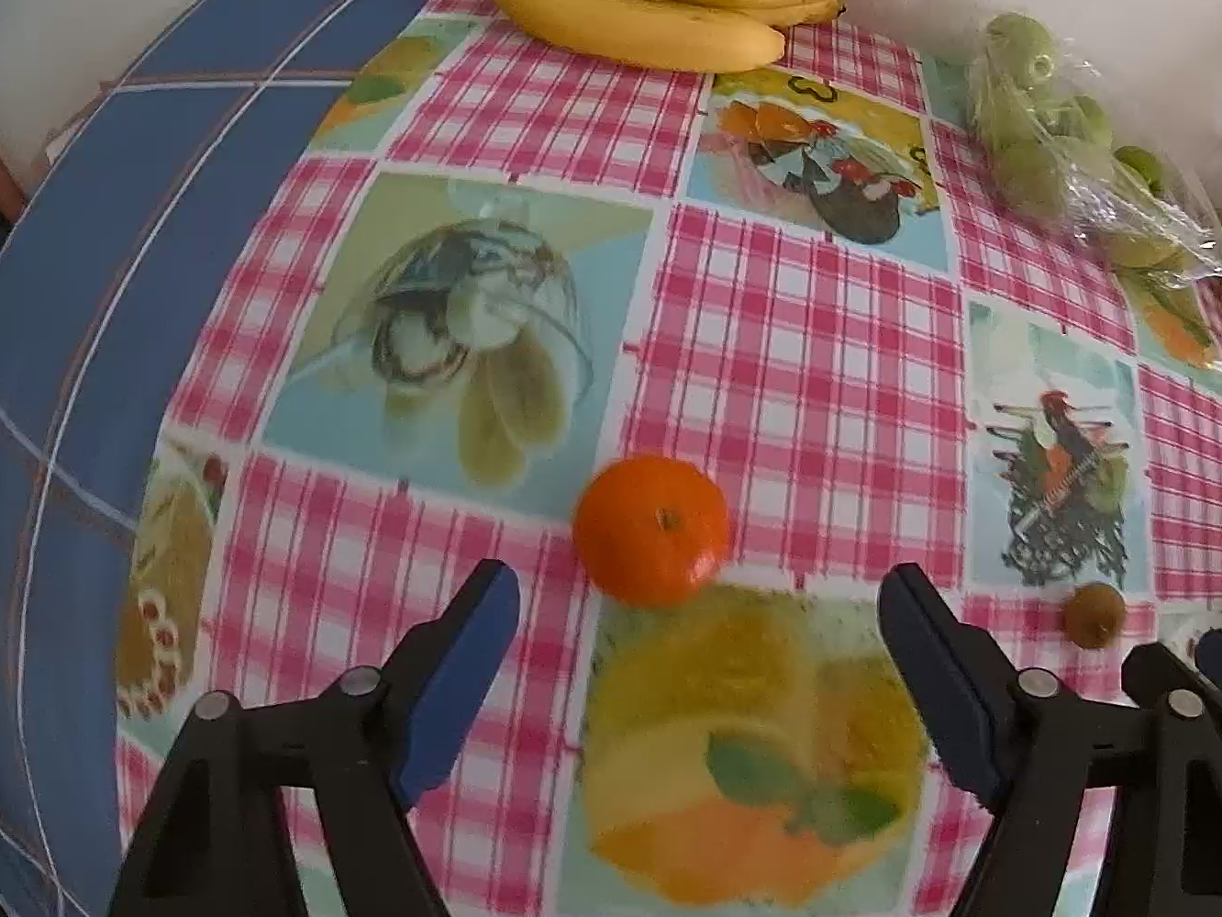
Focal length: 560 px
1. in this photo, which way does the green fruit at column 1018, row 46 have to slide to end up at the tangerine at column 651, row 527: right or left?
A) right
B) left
B
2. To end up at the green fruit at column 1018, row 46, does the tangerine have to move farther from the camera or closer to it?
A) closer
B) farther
B
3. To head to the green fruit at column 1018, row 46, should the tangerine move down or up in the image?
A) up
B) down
A
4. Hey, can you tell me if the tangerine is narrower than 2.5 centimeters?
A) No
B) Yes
A
